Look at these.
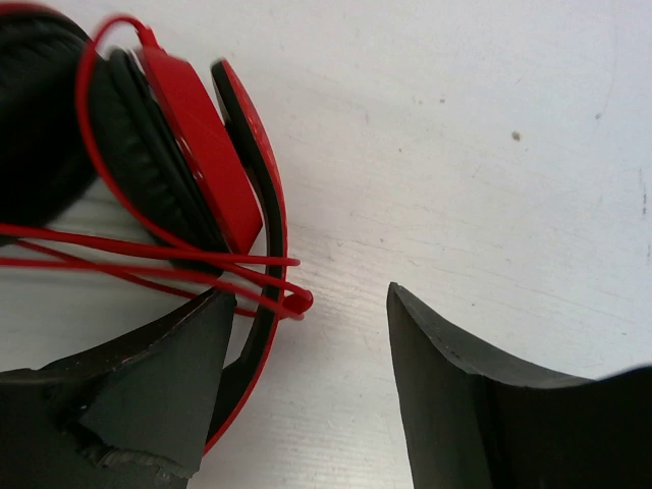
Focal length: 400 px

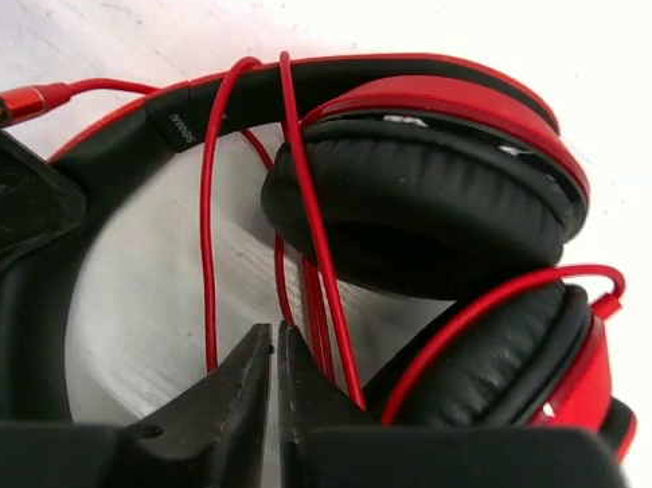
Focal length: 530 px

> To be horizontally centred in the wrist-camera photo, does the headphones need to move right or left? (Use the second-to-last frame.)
right
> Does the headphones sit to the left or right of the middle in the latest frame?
right
